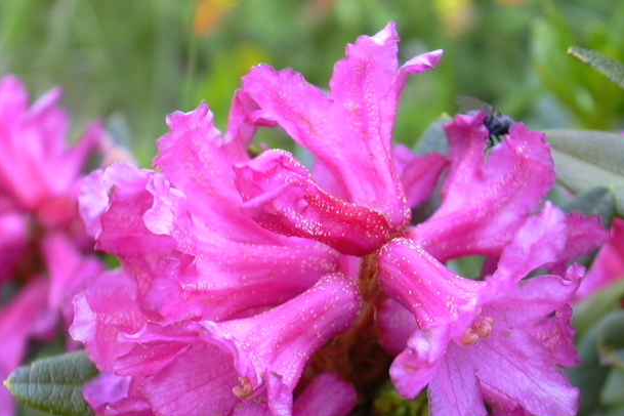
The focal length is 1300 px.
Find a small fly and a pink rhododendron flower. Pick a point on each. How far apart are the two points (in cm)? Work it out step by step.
Small fly: pixel (491, 120), depth ≈ 13.1 cm
Pink rhododendron flower: pixel (321, 291), depth ≈ 12.1 cm
Gap in the image plane ≈ 2.4 cm
Depth gap = 13.1 - 12.1 = 1.0 cm
Straight-line distance = sqrt(gap in the image plane^2 + depth gap^2) = sqrt(2.4^2 + 1.0^2) = 2.6 cm
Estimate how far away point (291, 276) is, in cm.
12.3
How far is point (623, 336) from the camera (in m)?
0.143
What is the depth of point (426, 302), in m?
0.115
